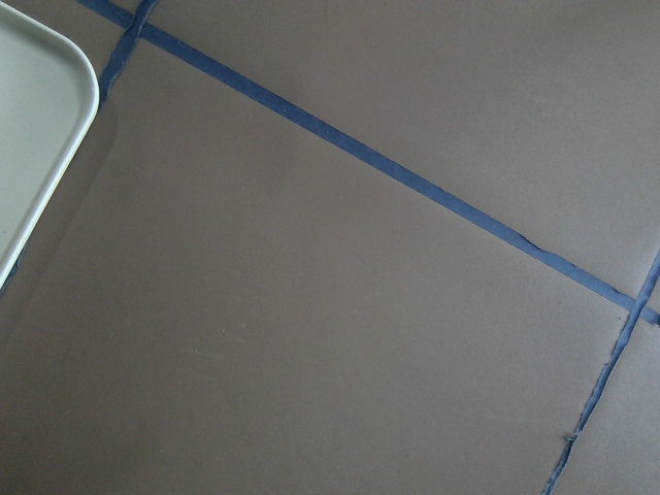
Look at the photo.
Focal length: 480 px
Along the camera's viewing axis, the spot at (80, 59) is 0.276 meters out.
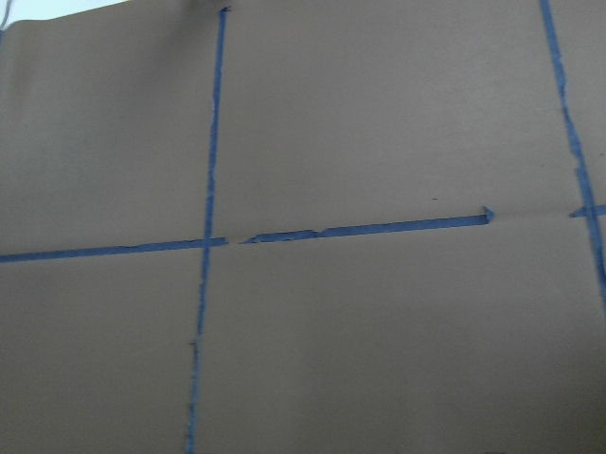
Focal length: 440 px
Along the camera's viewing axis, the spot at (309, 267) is 0.464 meters out.
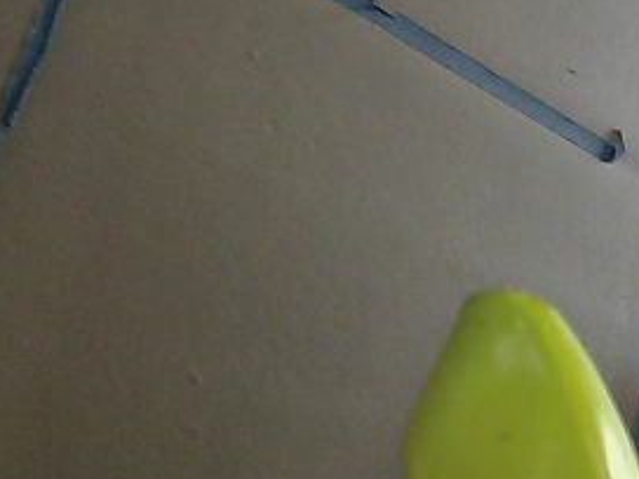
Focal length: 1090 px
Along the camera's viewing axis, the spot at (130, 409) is 0.395 meters out.
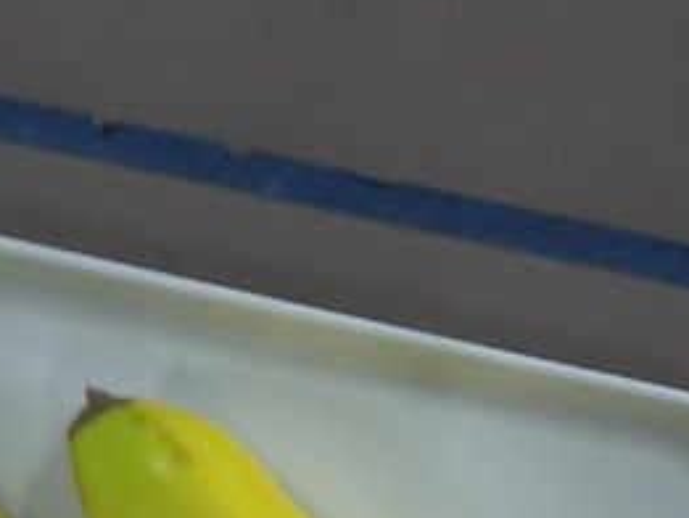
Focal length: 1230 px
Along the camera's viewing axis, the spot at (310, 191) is 0.285 meters out.
